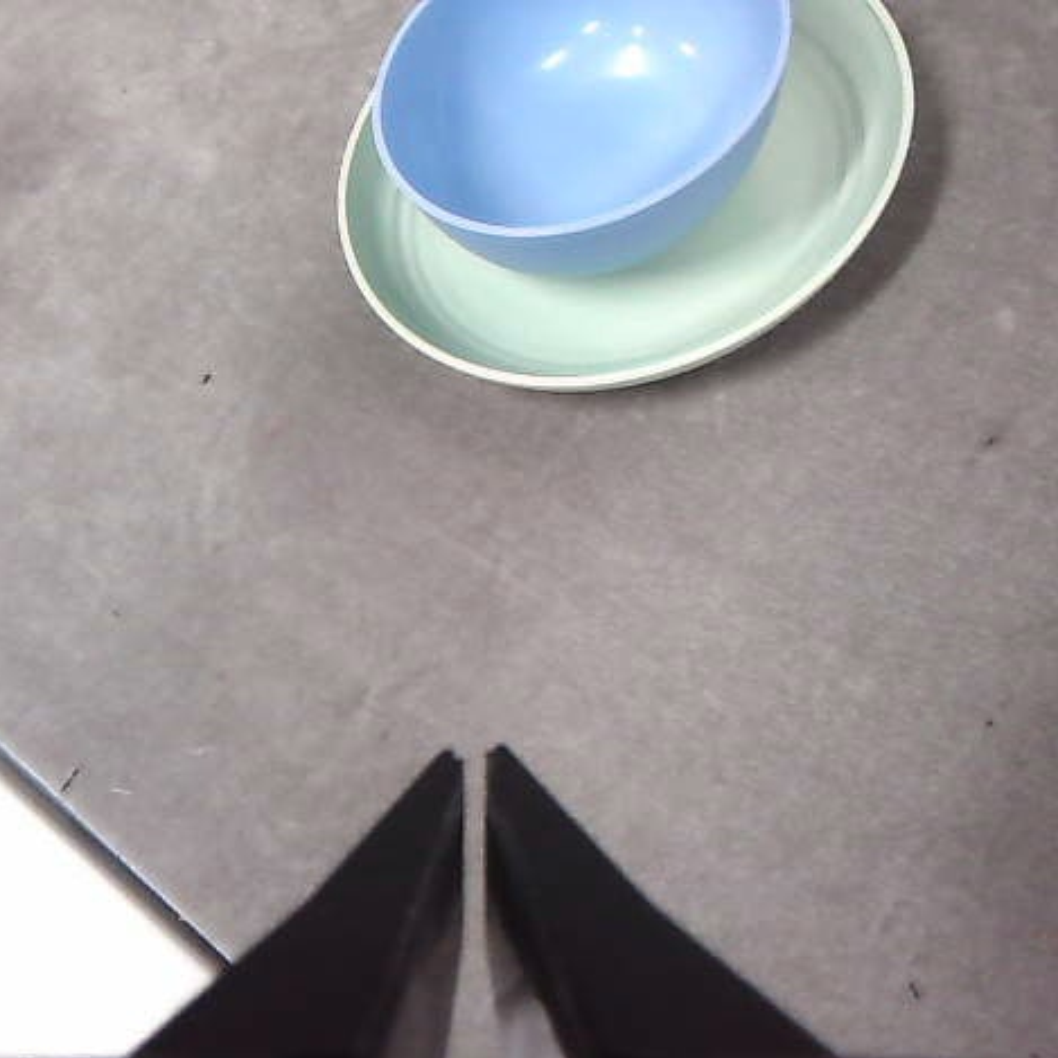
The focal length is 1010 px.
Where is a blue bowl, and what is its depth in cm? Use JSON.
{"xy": [565, 134], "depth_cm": 37.9}
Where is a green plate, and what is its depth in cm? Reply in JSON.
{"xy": [655, 321], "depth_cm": 34.4}
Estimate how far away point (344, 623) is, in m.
0.342
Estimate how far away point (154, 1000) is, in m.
0.312
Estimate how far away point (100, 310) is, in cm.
43.2
